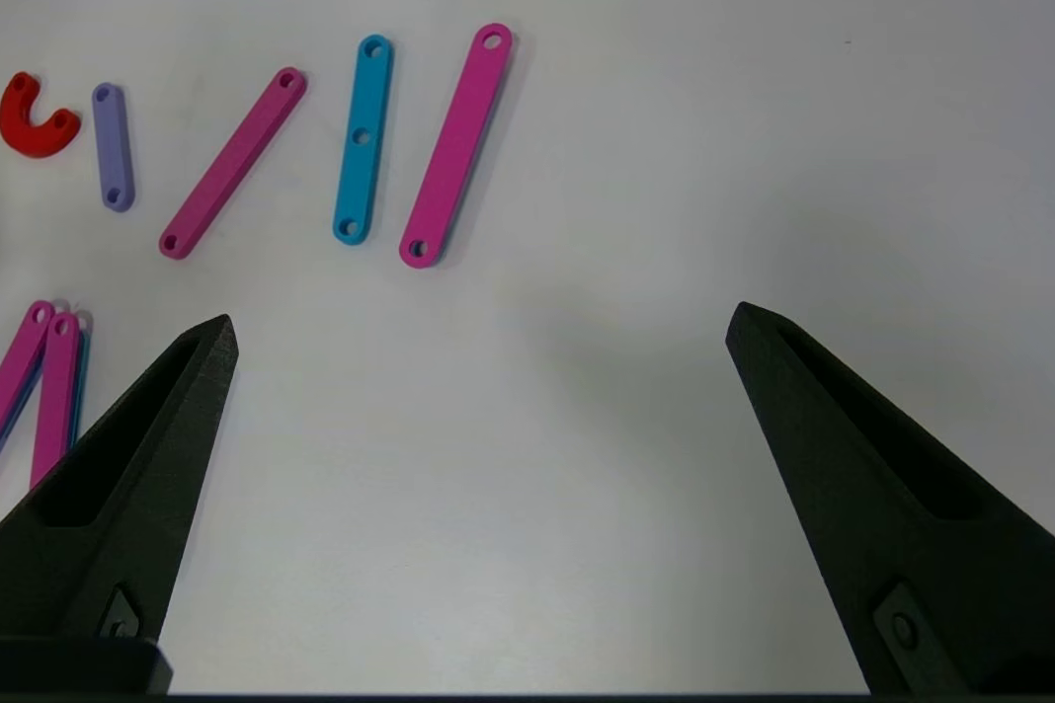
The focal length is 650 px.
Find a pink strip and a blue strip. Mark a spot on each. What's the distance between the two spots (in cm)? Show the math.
Pink strip: at (268, 114), depth ≈ 36.0 cm
Blue strip: at (373, 69), depth ≈ 34.5 cm
Difference across the image ≈ 6.3 cm
Depth difference = 36.0 - 34.5 = 1.5 cm
Straight-line distance = √(difference across the image² + depth difference²) = √(6.3² + 1.5²) = 6.5 cm
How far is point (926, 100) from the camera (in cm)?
27.3
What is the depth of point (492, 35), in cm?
32.7
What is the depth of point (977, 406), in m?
0.249
